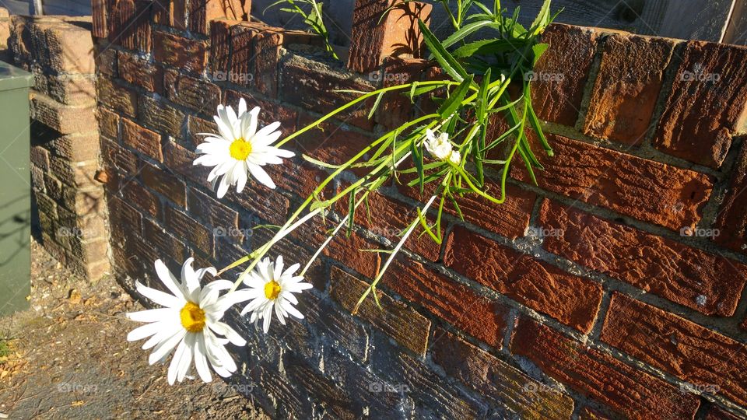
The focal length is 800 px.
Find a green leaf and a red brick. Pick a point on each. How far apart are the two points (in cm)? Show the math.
Green leaf: pixel (442, 54), depth: about 80.6 cm
Red brick: pixel (623, 183), depth: about 78.6 cm
Gap across the image: about 21.9 cm
Depth gap = 80.6 - 78.6 = 2.0 cm
Straight-line distance = sqrt(gap across the image^2 + depth gap^2) = sqrt(21.9^2 + 2.0^2) = 22.0 cm
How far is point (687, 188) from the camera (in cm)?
74.9
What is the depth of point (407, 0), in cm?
91.9
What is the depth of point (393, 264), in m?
1.021
